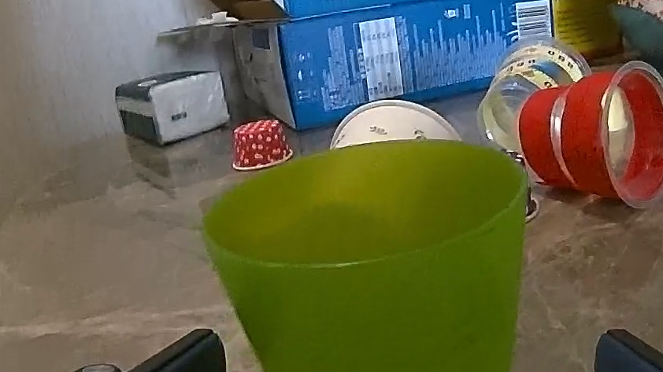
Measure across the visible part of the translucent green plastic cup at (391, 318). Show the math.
Real size ≈ 6.0 cm
Opposite edges: (239, 318), (516, 318)
Size in pixels = 516 − 239 = 277 px
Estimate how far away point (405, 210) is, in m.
0.161
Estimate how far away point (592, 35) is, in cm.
70.1
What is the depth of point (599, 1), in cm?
68.7
